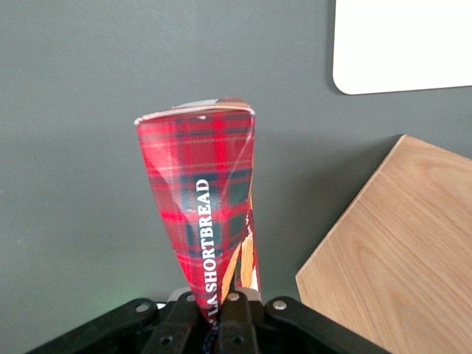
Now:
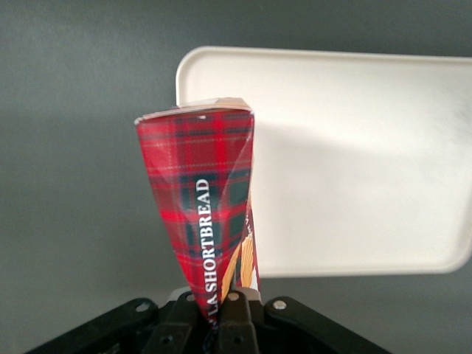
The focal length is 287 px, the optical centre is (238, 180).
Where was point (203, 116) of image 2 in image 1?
moved
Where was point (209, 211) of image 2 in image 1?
moved
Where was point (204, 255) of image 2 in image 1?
moved
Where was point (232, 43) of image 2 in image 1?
out of view
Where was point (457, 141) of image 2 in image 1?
out of view
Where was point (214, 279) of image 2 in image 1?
moved
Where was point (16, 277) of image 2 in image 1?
hidden
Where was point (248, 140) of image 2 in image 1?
moved
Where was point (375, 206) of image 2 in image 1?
out of view
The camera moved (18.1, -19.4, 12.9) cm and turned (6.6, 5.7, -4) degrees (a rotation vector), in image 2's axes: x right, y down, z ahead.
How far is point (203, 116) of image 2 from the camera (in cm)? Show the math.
Match in image 1: it moved, so can't triangulate
Depth by eye ≈ 9.0 cm
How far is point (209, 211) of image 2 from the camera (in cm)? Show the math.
Match in image 1: it moved, so can't triangulate
Depth by eye ≈ 9.8 cm
